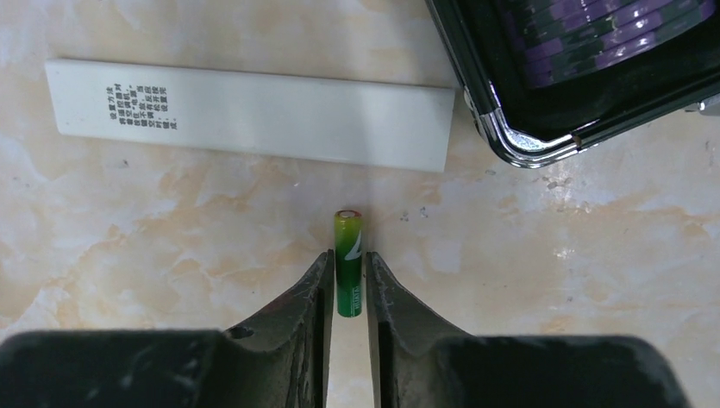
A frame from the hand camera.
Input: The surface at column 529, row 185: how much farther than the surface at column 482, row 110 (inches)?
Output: 1.6 inches
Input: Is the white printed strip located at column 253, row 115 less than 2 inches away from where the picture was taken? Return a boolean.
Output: False
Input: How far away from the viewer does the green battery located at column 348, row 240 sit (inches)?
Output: 5.5 inches
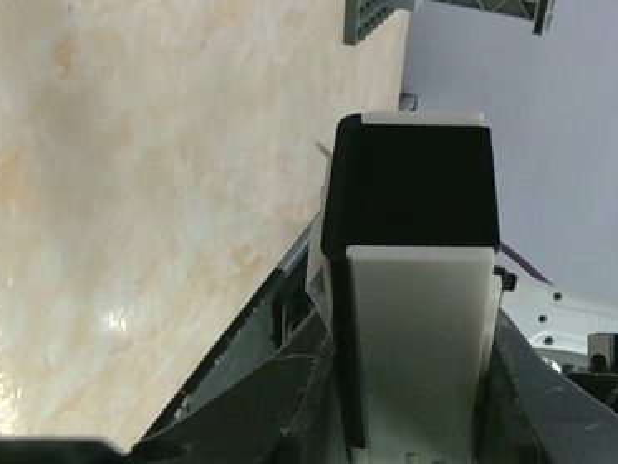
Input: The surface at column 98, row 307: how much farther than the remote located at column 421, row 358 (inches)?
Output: 8.4 inches
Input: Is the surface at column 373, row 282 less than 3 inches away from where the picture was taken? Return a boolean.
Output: False
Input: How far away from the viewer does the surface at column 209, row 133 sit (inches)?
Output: 14.8 inches
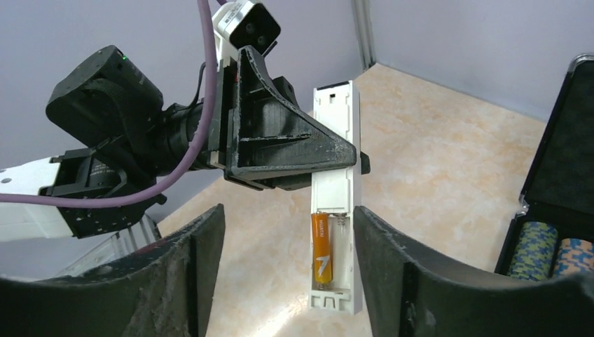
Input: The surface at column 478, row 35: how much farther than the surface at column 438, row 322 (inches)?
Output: 20.2 inches
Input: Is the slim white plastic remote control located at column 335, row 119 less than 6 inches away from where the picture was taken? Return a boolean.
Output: False
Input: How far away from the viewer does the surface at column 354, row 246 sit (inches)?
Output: 7.1 inches
